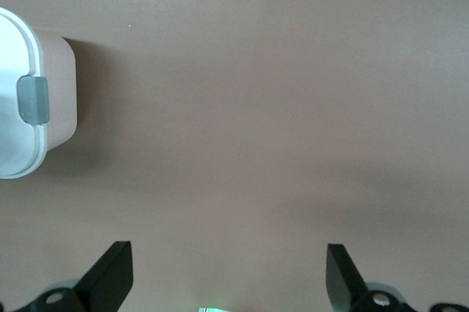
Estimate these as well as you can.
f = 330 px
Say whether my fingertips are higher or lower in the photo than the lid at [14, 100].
lower
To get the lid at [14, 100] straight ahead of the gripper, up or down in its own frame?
up
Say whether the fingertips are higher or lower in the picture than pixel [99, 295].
higher
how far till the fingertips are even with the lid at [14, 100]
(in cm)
28.9 cm
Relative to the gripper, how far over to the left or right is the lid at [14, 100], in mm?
309 mm to the left
